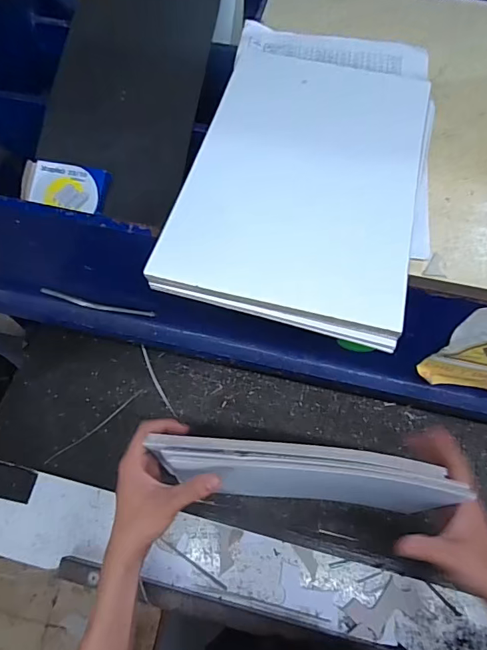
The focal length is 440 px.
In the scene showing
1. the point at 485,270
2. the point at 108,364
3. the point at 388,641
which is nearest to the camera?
the point at 485,270

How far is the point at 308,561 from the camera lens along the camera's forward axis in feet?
1.90

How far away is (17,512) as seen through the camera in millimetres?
613

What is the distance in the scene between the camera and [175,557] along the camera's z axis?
58.3 centimetres

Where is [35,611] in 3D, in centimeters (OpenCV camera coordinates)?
(-67.1, 92.5, 136.6)

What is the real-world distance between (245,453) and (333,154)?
0.30 meters

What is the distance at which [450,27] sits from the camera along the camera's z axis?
52.8 centimetres

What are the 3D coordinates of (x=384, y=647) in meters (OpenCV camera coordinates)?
(0.177, 0.406, 0.531)

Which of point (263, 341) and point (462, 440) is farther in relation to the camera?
point (462, 440)

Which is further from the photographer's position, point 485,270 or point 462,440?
point 462,440

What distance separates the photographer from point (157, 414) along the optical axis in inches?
25.55

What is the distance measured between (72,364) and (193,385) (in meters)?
0.20

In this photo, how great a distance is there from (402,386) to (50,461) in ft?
1.65

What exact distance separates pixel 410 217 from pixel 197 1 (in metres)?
0.39

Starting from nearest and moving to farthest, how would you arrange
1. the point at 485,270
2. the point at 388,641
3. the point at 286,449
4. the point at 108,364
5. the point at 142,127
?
the point at 485,270
the point at 286,449
the point at 142,127
the point at 388,641
the point at 108,364

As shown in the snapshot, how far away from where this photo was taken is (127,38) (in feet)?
1.70

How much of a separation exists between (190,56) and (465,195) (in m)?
0.34

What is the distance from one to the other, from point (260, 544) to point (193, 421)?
0.637 ft

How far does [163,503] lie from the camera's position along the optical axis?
0.43m

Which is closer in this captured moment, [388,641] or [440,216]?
[440,216]

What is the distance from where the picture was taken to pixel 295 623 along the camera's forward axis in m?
0.55

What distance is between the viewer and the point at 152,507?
0.43 metres

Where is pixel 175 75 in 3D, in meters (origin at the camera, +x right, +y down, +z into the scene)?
(-0.075, -0.277, 0.502)
